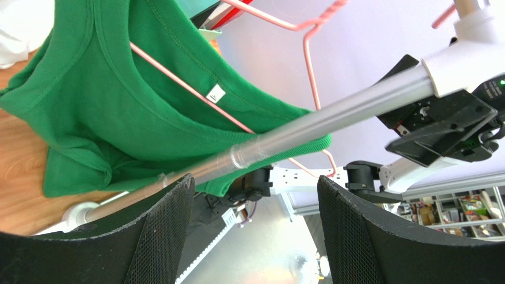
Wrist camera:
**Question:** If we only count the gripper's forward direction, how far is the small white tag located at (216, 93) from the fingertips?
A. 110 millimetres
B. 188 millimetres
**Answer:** A.

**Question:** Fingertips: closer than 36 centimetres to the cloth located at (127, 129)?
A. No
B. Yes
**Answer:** B.

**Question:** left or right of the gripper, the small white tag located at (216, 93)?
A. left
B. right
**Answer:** A.

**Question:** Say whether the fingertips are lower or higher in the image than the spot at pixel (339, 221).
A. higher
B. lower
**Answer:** A.

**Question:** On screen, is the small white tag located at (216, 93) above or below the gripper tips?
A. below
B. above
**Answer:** B.

